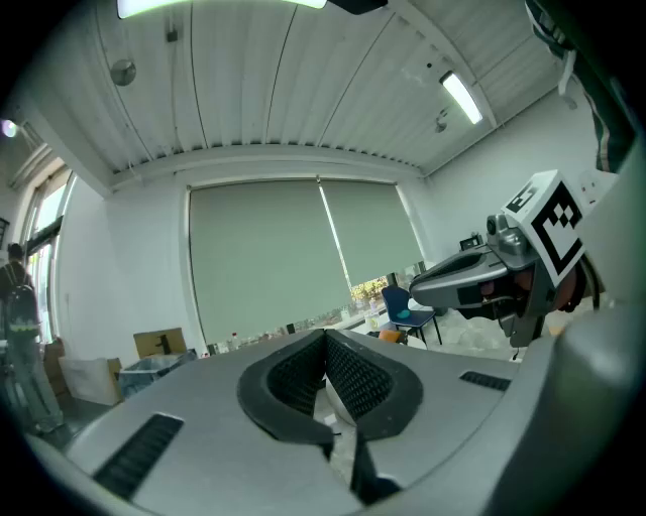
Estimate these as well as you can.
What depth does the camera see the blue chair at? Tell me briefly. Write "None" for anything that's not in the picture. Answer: Measured from the camera, the blue chair is 1.87 m away.
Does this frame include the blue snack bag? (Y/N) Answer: N
